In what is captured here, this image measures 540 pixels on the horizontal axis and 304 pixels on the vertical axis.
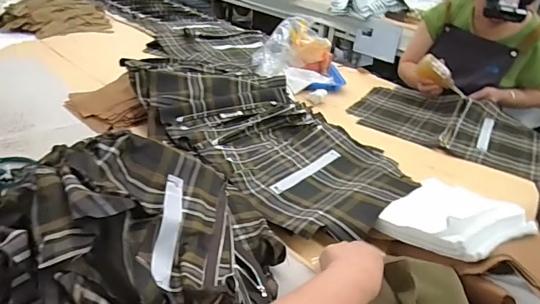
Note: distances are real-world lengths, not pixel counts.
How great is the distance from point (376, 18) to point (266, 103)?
5.397ft

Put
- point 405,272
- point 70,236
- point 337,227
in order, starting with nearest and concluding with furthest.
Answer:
point 70,236 → point 405,272 → point 337,227

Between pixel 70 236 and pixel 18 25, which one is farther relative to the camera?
pixel 18 25

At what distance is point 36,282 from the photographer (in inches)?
14.21

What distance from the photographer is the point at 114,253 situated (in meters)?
0.377

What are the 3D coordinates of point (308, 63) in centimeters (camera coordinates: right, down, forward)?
(12.1, -28.0, 127.5)

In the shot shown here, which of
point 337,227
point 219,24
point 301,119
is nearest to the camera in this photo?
point 337,227

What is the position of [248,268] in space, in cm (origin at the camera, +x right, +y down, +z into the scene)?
(-2.8, 15.0, 52.1)

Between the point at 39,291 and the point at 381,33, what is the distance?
243.4 centimetres

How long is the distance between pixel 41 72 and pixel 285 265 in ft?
3.233

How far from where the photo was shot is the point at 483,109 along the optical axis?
1176 millimetres

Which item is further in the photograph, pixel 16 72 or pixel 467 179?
pixel 16 72

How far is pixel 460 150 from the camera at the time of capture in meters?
1.016

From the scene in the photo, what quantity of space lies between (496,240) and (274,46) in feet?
2.790

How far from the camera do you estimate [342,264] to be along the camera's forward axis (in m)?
0.440

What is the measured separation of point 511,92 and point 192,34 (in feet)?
3.662

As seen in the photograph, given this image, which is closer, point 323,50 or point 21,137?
point 21,137

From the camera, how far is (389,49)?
8.104 ft

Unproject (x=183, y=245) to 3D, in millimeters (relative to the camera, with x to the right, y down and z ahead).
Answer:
(-108, 117, 505)

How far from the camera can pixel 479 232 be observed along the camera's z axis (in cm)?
56.8

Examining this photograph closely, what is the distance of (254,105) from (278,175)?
30.5 centimetres

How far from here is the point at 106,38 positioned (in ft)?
4.908

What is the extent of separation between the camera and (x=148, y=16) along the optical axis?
1.834m
